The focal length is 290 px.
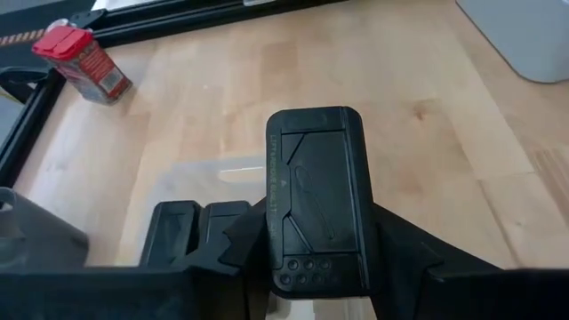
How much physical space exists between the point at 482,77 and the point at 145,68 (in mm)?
423

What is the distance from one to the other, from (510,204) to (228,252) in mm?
253

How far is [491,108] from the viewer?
0.913 ft

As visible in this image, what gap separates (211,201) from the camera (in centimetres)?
27.8

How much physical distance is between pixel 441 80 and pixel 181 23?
367 millimetres

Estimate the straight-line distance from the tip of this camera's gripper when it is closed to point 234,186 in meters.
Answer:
0.184

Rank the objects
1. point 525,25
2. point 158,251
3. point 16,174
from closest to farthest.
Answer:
point 158,251, point 525,25, point 16,174

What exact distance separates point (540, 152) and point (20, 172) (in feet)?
1.803

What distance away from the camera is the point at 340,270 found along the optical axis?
0.244 ft

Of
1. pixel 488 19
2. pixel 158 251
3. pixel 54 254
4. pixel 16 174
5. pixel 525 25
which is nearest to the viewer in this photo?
pixel 158 251

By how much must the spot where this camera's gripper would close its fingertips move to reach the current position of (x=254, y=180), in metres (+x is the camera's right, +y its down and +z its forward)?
(-0.042, -0.001, 0.173)

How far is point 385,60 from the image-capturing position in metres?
0.336

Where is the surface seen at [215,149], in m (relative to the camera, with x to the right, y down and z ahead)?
(-0.077, -0.014, 0.311)

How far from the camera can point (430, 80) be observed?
1.014 feet

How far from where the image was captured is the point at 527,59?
27.6cm

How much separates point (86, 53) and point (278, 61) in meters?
0.225

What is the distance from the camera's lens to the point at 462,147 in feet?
0.861

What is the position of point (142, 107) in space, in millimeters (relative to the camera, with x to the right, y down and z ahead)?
(-185, -71, 367)

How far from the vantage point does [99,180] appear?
31.6cm

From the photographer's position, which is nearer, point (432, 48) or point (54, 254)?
point (54, 254)

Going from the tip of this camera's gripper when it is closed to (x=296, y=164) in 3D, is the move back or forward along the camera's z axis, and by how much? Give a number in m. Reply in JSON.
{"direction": "back", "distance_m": 0.023}

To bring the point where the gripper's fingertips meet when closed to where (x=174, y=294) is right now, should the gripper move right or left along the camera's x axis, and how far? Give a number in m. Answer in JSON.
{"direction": "left", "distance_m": 0.024}

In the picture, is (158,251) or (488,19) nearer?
(158,251)

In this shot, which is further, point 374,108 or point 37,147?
point 37,147

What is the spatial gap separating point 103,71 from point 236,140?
19.8 cm

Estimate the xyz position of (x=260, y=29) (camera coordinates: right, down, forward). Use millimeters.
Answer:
(-38, -190, 410)

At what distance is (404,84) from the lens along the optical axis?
1.025ft
